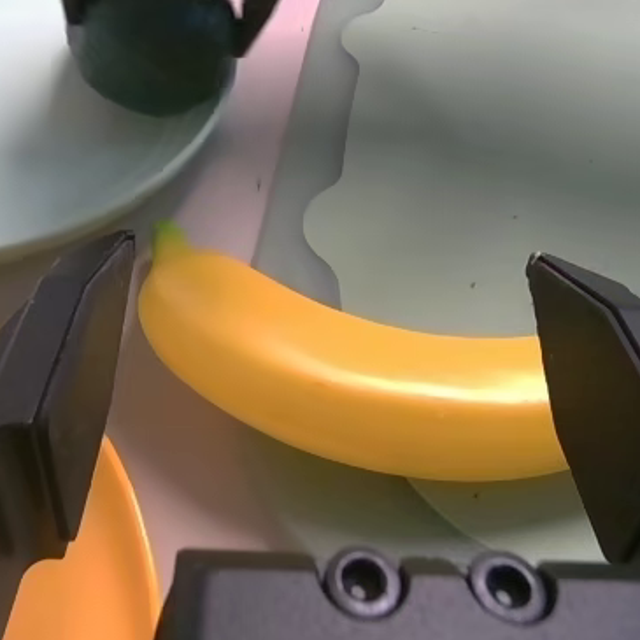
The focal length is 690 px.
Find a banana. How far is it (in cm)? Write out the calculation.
Location: (416, 386)
Edge pixels: (327, 456), (370, 321)
Apparent size = √((370 - 327)² + (456 - 321)²) = 142 px
Physical size ≈ 3.3 cm
Depth = focal length · physical size / apparent size = 690 · 3.3 / 142 = 16.0 cm
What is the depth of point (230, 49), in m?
0.237
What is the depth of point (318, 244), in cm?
21.9
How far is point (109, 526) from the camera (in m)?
0.157
